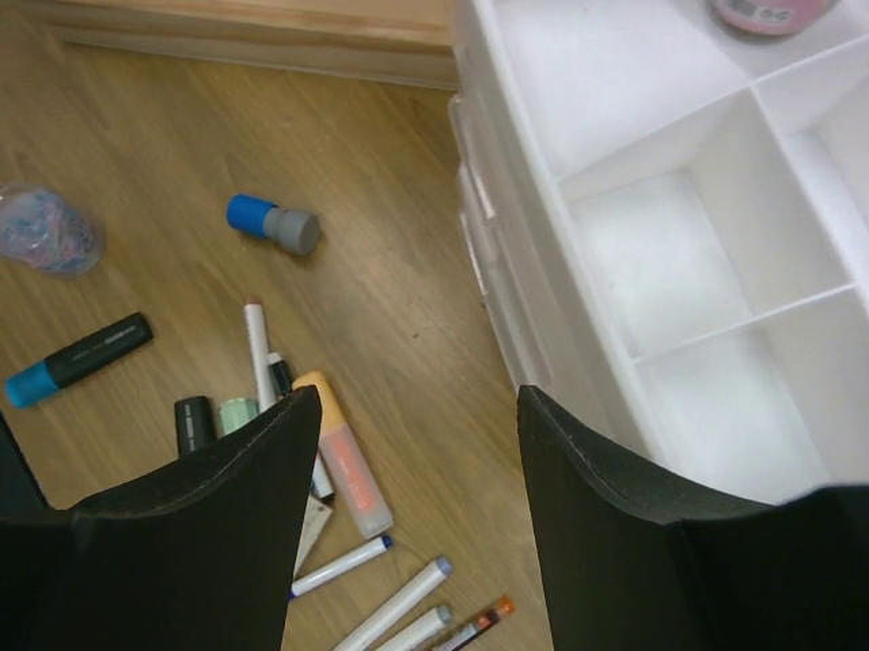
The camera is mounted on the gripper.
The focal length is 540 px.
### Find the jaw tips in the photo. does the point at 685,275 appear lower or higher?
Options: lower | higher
higher

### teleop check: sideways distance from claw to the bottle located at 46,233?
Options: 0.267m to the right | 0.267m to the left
0.267m to the left

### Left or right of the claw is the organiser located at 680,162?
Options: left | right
right

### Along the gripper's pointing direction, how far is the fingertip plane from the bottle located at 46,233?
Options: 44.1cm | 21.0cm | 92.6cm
21.0cm

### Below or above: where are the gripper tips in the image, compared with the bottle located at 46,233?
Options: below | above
below

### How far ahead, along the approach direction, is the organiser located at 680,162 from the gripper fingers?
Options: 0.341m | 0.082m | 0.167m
0.082m

